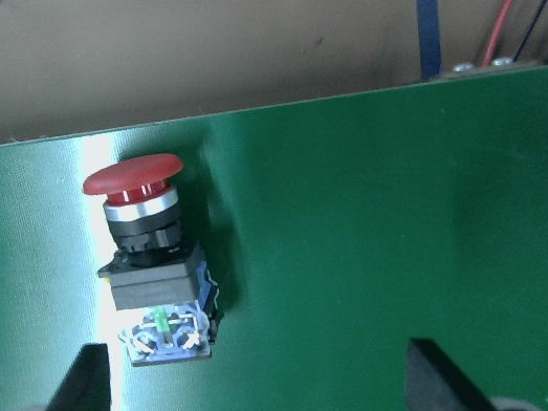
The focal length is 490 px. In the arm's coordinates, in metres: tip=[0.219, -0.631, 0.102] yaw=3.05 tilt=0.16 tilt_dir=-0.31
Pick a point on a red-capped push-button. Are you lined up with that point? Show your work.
Red-capped push-button: at (134, 180)
Spot straight below the gripper: (264, 301)
Gap right in the image ≈ -0.045 m
Gap up in the image ≈ 0.055 m
Image right, in the arm's axes = (cos(yaw), sin(yaw)) = (cos(3.05), sin(3.05)) = (-0.996, 0.091)
Image up, in the arm's axes = (-sin(yaw), cos(yaw)) = (-0.091, -0.996)
Move = gap right × image right + gap up × image up = -0.045 × (-0.996, 0.091) + 0.055 × (-0.091, -0.996) = (0.040, -0.059) m
Target = tip + move = (0.219, -0.631) + (0.040, -0.059) = (0.259, -0.690) m
Distance to move = √(0.040² + (-0.059)²) = 0.071 m
Lined up (within 0.02 m)? 0.071 ≥ 0.02, so no
